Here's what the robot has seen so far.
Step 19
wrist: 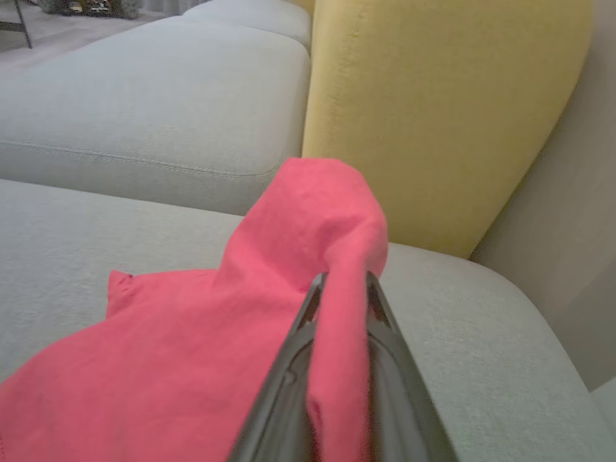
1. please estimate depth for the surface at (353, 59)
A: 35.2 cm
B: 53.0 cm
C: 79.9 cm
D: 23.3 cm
A: 35.2 cm
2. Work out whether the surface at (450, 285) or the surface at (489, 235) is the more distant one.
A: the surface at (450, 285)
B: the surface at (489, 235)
B: the surface at (489, 235)
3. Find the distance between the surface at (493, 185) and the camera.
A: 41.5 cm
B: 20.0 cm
A: 41.5 cm
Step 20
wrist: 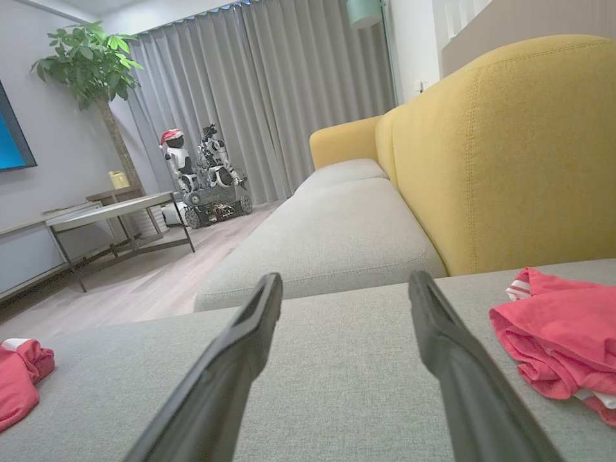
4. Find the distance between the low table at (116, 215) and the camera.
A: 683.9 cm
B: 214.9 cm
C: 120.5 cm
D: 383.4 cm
B: 214.9 cm
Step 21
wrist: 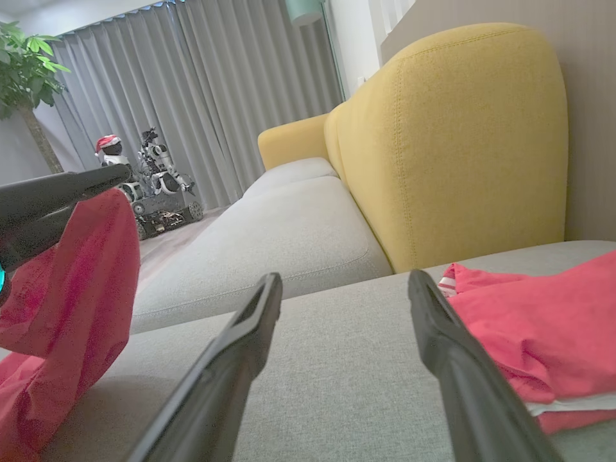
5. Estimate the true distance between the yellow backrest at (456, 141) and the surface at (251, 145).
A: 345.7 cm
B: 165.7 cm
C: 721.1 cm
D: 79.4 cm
A: 345.7 cm
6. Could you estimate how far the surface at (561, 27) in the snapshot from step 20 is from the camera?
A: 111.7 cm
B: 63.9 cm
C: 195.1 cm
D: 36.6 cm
B: 63.9 cm
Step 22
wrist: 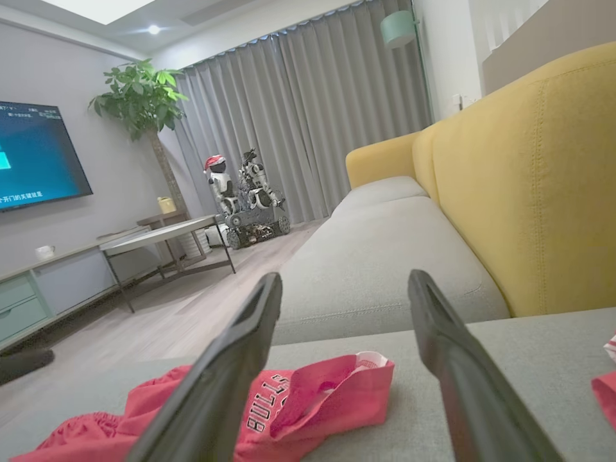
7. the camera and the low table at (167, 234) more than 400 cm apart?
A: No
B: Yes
A: No
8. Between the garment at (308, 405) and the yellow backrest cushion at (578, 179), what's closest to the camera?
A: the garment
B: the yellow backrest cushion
A: the garment
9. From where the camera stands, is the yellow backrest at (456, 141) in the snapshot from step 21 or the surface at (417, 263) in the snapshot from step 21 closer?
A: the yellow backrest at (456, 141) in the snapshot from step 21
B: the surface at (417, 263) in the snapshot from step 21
A: the yellow backrest at (456, 141) in the snapshot from step 21
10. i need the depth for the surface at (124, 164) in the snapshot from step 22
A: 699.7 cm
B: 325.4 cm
B: 325.4 cm
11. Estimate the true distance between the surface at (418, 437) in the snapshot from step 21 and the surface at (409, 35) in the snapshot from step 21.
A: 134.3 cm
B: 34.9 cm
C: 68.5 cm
A: 134.3 cm
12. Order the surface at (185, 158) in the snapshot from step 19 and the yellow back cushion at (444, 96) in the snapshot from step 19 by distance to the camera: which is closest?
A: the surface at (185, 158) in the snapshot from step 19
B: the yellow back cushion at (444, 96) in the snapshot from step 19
B: the yellow back cushion at (444, 96) in the snapshot from step 19
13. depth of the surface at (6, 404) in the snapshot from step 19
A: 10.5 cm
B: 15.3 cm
B: 15.3 cm
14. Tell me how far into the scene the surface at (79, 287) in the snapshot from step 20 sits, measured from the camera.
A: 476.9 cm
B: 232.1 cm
B: 232.1 cm
